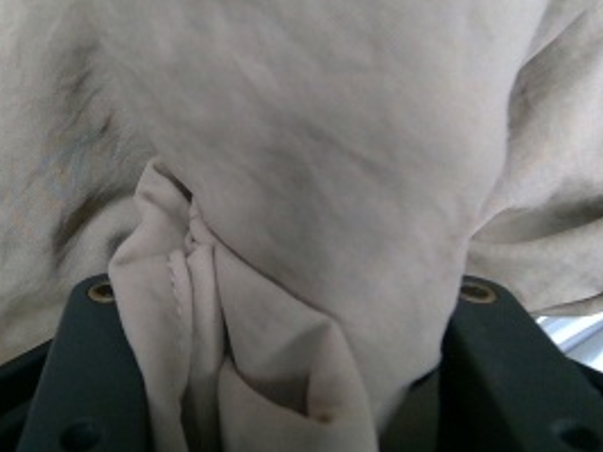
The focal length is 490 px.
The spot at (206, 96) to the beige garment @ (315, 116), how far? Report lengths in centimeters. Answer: 1.6
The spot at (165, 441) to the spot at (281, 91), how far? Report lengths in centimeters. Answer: 4.5
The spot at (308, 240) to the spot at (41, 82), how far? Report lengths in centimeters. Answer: 6.2
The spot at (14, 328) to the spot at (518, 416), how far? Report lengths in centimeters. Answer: 9.5
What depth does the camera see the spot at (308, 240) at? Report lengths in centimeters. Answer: 6.6
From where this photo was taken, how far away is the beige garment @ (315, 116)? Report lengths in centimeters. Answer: 6.3
